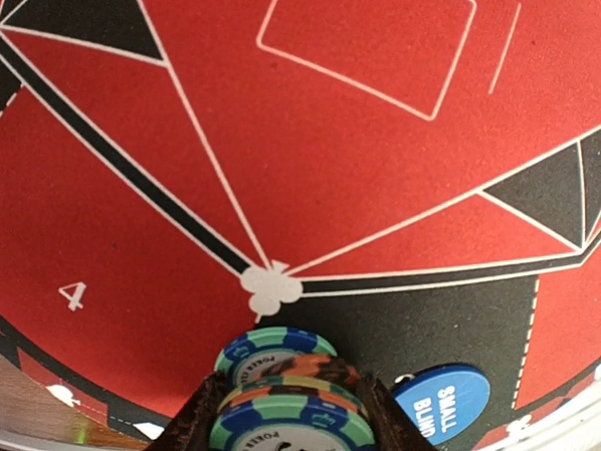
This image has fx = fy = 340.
### How far forward until the jaws are level with the blue disc at x=445, y=398?
5 mm

### How far sideways, vertically and forward or back is the chip at x=262, y=348 from the tool tip?
8 mm left, 16 mm up, 4 mm forward

### Hand frame: the blue disc at x=445, y=398's up/down offset from the tool axis?
17 mm down

### What lateral offset separates the blue disc at x=445, y=398 from the gripper's fingertips?
57 mm right

